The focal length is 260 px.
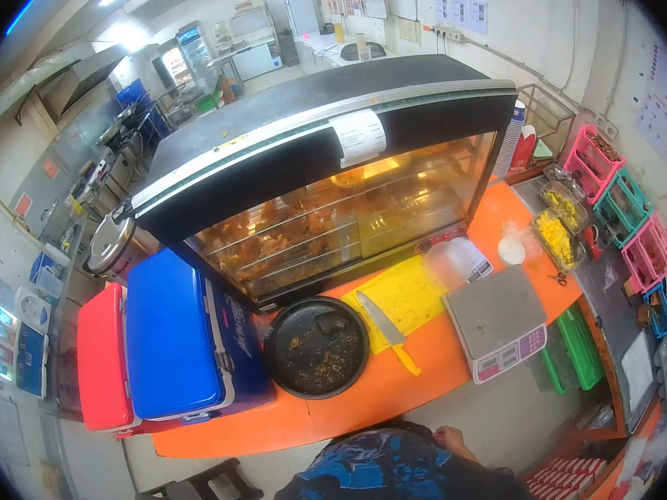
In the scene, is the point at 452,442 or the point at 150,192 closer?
the point at 150,192

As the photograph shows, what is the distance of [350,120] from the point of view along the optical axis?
0.394 metres

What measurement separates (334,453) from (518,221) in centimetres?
109.4

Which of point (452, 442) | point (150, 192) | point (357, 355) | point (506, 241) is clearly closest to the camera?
point (150, 192)

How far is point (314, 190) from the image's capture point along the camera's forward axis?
709mm

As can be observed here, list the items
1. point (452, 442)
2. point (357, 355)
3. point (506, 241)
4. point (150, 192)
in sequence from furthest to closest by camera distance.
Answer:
1. point (506, 241)
2. point (357, 355)
3. point (452, 442)
4. point (150, 192)

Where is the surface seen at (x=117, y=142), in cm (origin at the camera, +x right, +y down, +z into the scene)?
(-292.8, -148.6, 230.3)

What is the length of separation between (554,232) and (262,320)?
4.241 ft

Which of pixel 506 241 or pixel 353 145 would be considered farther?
pixel 506 241

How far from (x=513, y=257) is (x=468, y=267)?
21.5cm

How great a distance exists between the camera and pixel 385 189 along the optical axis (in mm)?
710

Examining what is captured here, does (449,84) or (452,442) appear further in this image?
(452,442)

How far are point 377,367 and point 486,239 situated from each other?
2.188 feet

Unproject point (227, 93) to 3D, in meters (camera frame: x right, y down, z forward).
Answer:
(-1.723, -2.590, 3.366)

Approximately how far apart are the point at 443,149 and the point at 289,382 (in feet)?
2.855

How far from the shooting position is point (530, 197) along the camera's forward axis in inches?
38.15

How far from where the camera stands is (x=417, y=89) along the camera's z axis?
405 mm

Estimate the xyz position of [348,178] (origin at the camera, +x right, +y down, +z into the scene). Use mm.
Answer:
(41, -189, 657)

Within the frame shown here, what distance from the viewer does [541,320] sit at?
0.623 m

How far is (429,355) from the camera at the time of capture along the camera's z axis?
2.473ft

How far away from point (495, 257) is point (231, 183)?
950 millimetres

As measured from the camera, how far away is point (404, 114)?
84.3cm

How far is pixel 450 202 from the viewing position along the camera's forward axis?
872 millimetres
